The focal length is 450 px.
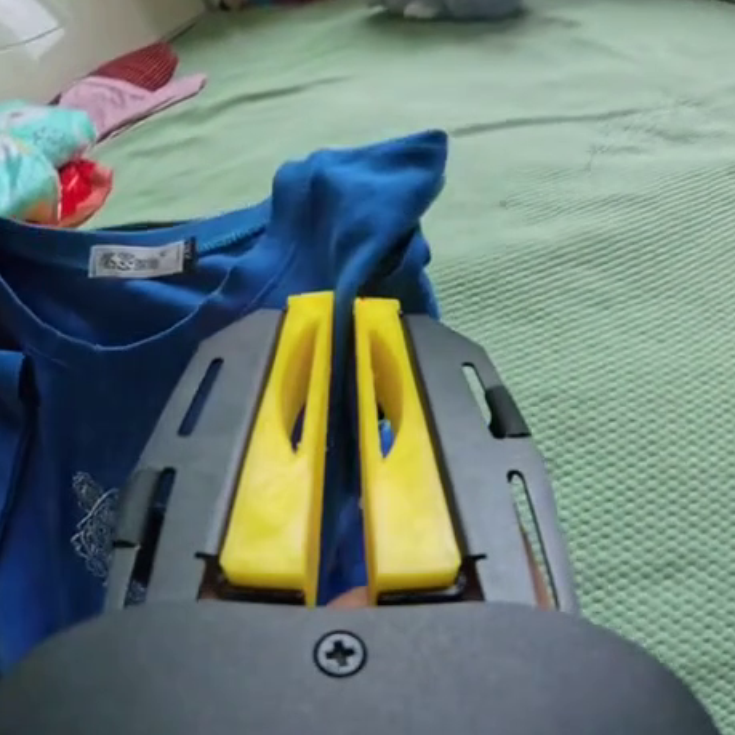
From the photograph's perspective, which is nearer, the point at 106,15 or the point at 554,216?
the point at 554,216

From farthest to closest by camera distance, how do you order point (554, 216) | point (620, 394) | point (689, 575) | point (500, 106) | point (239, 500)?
point (500, 106)
point (554, 216)
point (620, 394)
point (689, 575)
point (239, 500)

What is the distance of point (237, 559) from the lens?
64 millimetres

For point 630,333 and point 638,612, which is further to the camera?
point 630,333

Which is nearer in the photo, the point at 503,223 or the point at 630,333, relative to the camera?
the point at 630,333

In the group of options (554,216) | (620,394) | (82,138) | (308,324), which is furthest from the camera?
(82,138)

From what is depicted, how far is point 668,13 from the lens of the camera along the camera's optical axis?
2.055 feet

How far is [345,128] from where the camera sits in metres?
0.52

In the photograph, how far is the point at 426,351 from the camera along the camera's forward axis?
0.10m

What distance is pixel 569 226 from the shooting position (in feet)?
1.12

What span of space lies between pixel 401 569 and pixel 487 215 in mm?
360

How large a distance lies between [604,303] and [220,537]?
311 millimetres

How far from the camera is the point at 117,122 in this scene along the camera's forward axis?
73.7 cm

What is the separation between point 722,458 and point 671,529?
5.5 centimetres

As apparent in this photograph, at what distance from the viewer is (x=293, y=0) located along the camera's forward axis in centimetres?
107.9

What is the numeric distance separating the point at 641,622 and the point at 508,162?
40.3cm

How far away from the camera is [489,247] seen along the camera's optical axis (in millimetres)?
348

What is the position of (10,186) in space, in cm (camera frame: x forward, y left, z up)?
(46.3, 49.3, 23.6)

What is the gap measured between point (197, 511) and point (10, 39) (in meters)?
1.23

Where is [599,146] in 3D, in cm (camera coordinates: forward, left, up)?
(40.3, -25.0, 22.6)

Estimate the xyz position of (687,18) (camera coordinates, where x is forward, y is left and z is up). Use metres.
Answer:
(0.605, -0.680, 0.687)

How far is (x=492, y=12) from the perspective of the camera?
2.317 feet

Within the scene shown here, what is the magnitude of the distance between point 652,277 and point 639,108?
31.3cm
